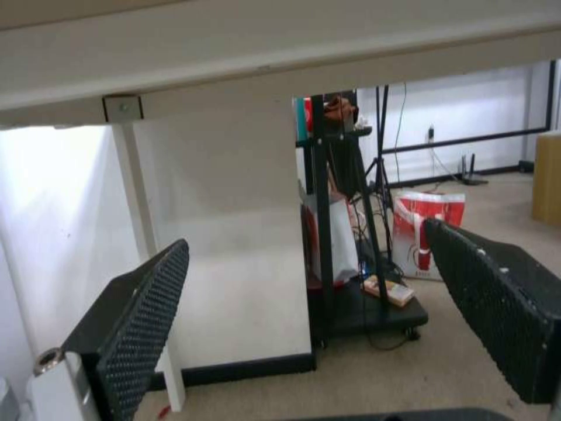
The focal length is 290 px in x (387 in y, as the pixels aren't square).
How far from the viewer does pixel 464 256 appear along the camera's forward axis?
9.3cm

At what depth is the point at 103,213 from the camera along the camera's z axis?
85.1 centimetres

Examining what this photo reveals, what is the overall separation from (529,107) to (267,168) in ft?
10.79

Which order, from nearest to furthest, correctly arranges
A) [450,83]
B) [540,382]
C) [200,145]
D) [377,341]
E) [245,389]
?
[540,382] → [200,145] → [245,389] → [377,341] → [450,83]

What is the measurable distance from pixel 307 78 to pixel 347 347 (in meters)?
0.72

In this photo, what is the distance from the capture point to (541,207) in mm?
1774

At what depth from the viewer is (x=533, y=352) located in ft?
0.22

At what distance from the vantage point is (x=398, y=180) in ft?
9.76

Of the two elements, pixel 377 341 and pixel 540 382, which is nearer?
pixel 540 382

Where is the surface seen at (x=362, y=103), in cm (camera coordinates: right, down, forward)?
(76.4, -80.8, 273.8)

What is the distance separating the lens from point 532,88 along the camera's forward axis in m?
2.79

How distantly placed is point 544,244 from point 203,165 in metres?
1.78

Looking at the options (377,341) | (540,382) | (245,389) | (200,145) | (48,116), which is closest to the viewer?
(540,382)

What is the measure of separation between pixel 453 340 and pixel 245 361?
723 millimetres

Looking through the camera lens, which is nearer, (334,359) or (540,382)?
(540,382)

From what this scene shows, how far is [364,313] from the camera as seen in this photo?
1046 millimetres

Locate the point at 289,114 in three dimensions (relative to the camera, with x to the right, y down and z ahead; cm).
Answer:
(1.9, -21.4, 80.8)

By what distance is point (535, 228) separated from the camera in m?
1.71

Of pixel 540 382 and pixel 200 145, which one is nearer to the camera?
pixel 540 382

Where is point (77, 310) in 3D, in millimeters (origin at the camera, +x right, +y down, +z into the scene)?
(-668, 230, 912)

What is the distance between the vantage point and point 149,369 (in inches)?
3.39

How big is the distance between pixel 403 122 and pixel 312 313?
91.74 inches

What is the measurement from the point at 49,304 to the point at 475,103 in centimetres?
348.7
